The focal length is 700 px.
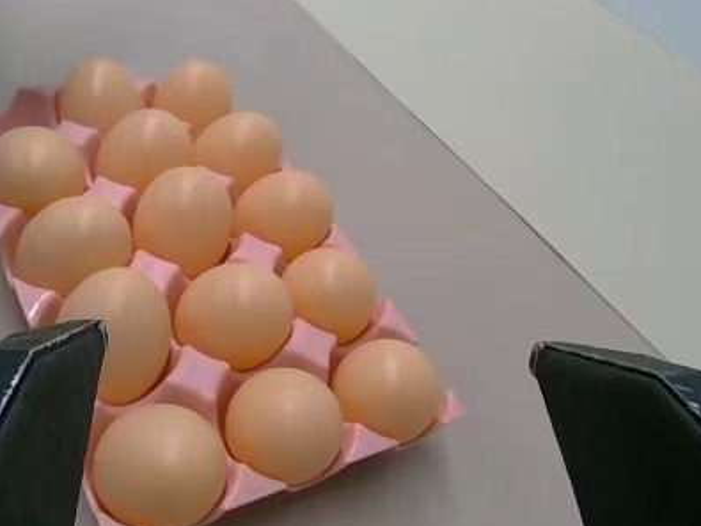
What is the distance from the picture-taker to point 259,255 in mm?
280

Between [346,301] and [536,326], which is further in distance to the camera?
[536,326]

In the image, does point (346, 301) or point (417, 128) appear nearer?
point (346, 301)

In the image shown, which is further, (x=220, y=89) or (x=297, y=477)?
(x=220, y=89)

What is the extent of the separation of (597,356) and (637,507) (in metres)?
0.019

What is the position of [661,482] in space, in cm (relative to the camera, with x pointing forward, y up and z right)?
(7.5, -2.3, 3.2)

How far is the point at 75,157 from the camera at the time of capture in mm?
278

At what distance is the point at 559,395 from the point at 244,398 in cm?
14.2

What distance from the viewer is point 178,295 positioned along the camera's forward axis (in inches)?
10.08

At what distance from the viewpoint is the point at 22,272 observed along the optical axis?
0.780 feet

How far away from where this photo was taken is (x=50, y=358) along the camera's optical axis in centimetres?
7.5

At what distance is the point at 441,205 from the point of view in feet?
1.313

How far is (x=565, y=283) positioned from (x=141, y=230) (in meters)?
0.223

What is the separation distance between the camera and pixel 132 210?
0.279 metres

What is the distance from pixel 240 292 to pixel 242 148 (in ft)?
0.320

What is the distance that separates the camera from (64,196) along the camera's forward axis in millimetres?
267

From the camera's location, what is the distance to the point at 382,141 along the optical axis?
0.433 metres

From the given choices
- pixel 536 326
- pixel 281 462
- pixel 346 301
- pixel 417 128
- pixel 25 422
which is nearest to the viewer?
pixel 25 422

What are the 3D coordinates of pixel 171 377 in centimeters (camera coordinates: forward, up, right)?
(22.3, -3.7, -5.9)

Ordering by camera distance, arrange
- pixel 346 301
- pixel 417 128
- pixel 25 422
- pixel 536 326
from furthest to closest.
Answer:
1. pixel 417 128
2. pixel 536 326
3. pixel 346 301
4. pixel 25 422

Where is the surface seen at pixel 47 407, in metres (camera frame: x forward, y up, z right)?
(0.072, -0.016, -0.033)

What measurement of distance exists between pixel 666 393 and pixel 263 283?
0.184 m
